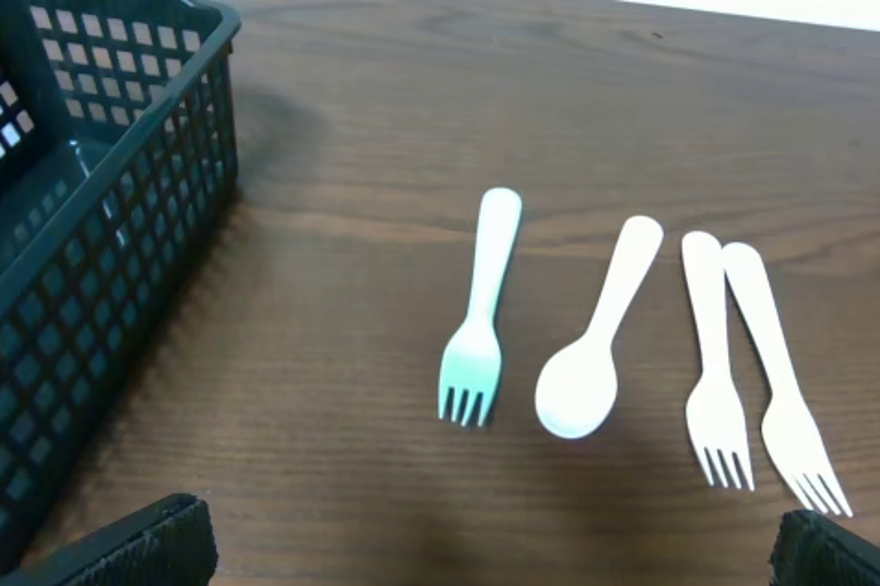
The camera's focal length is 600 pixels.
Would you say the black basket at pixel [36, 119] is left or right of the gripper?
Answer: left
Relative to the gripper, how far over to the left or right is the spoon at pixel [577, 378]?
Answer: right: 38 millimeters
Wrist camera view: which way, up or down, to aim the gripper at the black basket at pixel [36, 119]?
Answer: up
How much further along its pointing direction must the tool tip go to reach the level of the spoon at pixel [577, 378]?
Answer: around 161 millimeters
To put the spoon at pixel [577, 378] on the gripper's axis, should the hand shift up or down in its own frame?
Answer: down
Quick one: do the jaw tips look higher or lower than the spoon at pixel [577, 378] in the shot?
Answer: lower
